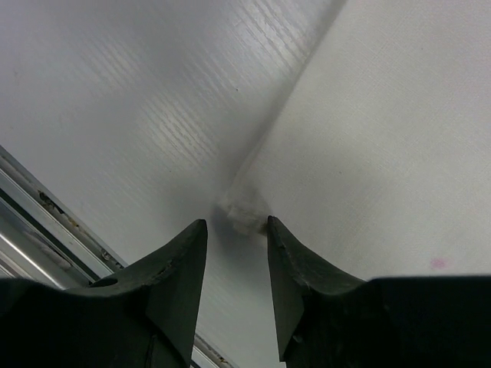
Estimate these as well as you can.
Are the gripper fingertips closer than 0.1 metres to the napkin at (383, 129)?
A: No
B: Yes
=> B
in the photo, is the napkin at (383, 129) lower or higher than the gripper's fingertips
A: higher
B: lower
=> A
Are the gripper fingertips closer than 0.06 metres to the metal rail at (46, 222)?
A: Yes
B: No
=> B
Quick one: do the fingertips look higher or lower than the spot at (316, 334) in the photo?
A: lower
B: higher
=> B
